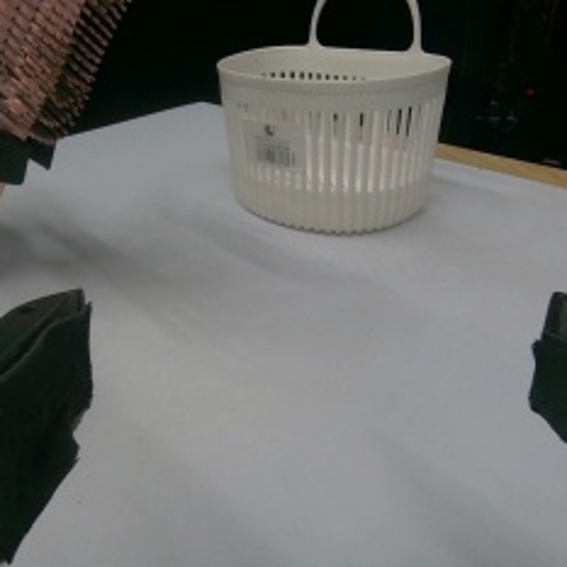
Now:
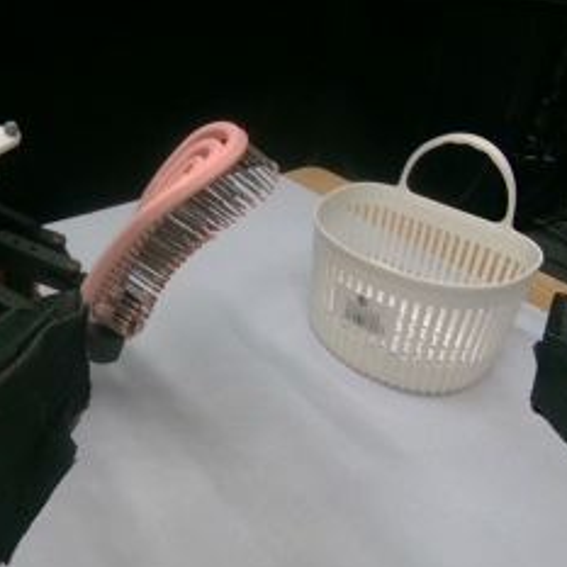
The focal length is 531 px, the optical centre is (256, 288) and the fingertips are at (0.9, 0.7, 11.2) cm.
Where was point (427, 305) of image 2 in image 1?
[340, 114]
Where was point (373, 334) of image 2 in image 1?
[286, 169]
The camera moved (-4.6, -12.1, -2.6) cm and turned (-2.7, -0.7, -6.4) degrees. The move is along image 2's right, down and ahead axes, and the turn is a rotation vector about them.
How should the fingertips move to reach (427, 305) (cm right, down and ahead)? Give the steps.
Same point in image 1: (340, 114)
Lens distortion: small
With the camera's turn undone = (340, 114) rotated by (2.7, 0.7, 6.4) degrees = (369, 97)
Parallax in y = 97 − 305 = -208 px
Pixels from centre = 97 − 288 = -191 px
Depth = (focal length × move down − pixels from centre × move ahead) / parallax = (531 × (-12.1) − (-191) × (-2.6)) / (-208) = (-6425.1 − 496.6) / (-208) = -6921.7 / (-208) = 33.3 cm
Right of the camera = (x − centre x) × depth / focal length = (427 − 256) × 33.3 / 531 = 10.7 cm
Down from the camera = (y − centre y) × depth / focal length = (305 − 288) × 33.3 / 531 = 1.1 cm
From the fingertips = (right, down, depth) − fingertips = (10.7, 1.1, 33.3) − (0.9, 0.7, 11.2) = (9.8, 0.4, 22.1) cm
Would closing now pinch that exact spot? no
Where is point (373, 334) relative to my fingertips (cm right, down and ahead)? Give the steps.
Same point in image 1: (286, 169)
Lens distortion: small
With the camera's turn undone = (286, 169) rotated by (2.7, 0.7, 6.4) degrees = (308, 147)
Parallax in y = 147 − 334 = -187 px
Pixels from centre = 147 − 288 = -141 px
Depth = (focal length × move down − pixels from centre × move ahead) / parallax = (531 × (-12.1) − (-141) × (-2.6)) / (-187) = (-6425.1 − 366.6) / (-187) = -6791.7 / (-187) = 36.3 cm
Right of the camera = (x − centre x) × depth / focal length = (373 − 256) × 36.3 / 531 = 8.0 cm
Down from the camera = (y − centre y) × depth / focal length = (334 − 288) × 36.3 / 531 = 3.1 cm
From the fingertips = (right, down, depth) − fingertips = (8.0, 3.1, 36.3) − (0.9, 0.7, 11.2) = (7.1, 2.4, 25.1) cm
Would closing now pinch that exact spot? no
